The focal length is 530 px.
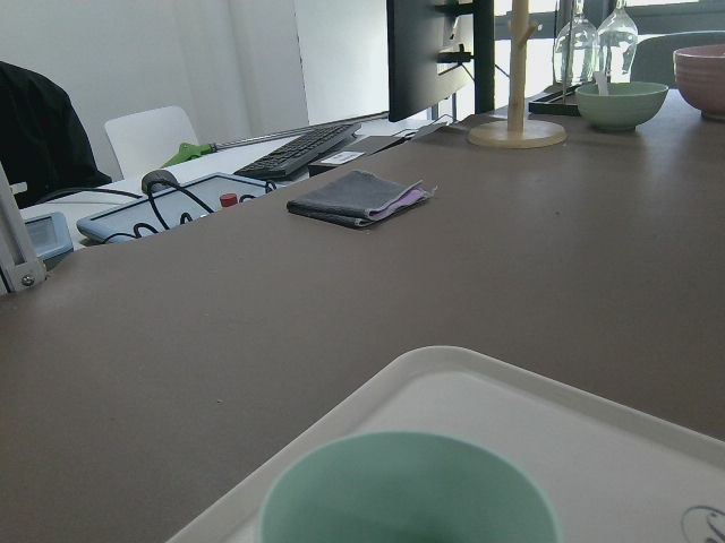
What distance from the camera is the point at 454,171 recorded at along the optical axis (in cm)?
70.1

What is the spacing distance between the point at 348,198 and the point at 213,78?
2.17 m

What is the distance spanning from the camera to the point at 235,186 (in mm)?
984

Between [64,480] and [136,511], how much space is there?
5.1cm

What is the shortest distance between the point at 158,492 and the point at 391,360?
152 mm

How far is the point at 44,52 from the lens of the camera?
6.856ft

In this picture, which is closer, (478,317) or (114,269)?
(478,317)

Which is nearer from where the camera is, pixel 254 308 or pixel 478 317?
pixel 478 317

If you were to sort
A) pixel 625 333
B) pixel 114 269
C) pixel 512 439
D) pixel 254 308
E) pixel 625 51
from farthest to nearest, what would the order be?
pixel 625 51
pixel 114 269
pixel 254 308
pixel 625 333
pixel 512 439

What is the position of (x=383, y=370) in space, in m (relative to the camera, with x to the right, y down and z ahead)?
(0.012, 0.057, 0.310)

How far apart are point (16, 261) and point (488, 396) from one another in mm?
424

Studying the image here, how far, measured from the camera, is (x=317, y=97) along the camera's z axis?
7.568ft

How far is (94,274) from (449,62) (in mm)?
807

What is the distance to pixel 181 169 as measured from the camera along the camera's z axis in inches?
49.49

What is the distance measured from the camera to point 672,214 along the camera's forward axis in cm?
50.9

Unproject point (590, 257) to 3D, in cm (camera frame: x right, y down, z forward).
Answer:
(19.1, -1.5, 44.3)

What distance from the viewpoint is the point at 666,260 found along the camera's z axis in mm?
425

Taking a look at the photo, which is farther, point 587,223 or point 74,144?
point 74,144

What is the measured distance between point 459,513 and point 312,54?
229.6 cm

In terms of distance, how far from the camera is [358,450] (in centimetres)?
18.2

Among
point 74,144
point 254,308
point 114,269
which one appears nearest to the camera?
point 254,308

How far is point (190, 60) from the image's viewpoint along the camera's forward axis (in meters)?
2.50

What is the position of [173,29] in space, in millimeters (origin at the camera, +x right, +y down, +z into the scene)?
(-878, -1137, 2440)
